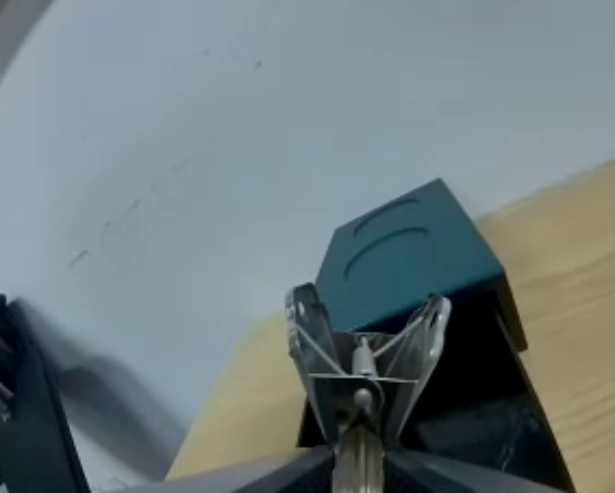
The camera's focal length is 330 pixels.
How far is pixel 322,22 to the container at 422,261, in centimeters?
Somewhere around 30.5 cm.
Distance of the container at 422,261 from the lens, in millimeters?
Estimated at 227 mm.
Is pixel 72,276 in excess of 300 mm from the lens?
yes
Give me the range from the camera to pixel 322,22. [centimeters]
About 35.3 cm from the camera.
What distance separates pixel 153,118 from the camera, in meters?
Looks like 0.439 m.
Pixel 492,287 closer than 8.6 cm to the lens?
no
